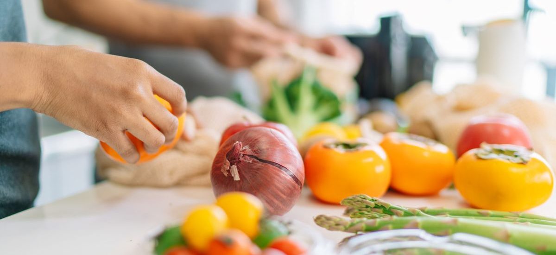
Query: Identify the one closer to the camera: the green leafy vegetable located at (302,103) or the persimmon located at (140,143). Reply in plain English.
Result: the persimmon
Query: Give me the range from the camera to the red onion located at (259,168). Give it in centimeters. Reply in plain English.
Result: Its depth is about 47.4 cm.
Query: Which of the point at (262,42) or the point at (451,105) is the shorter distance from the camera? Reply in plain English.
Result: Closer: the point at (451,105)
